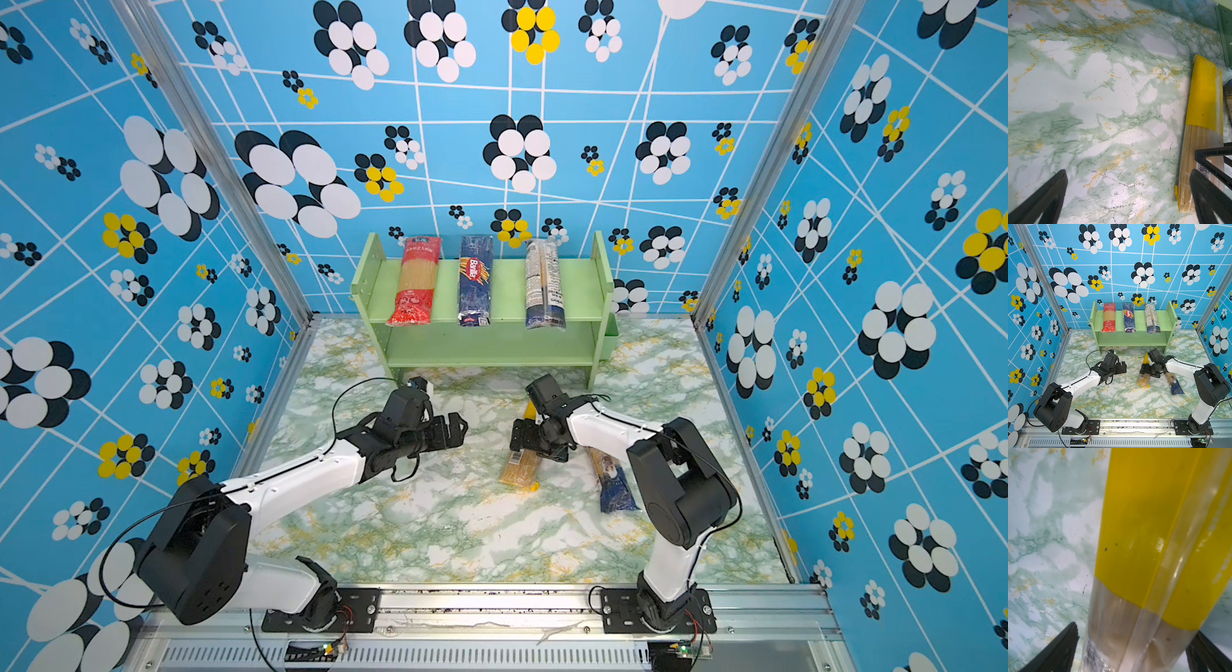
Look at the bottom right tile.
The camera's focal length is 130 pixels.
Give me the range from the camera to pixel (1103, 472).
about 9.0 cm
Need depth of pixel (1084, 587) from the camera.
about 13.1 cm
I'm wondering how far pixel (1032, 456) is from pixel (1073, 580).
about 11.1 cm
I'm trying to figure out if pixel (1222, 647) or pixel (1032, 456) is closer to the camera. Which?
pixel (1222, 647)
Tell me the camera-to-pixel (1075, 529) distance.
about 11.6 cm
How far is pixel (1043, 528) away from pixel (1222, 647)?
about 18.1 cm
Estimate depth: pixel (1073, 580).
about 13.5 cm
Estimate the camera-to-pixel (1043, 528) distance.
about 13.3 cm
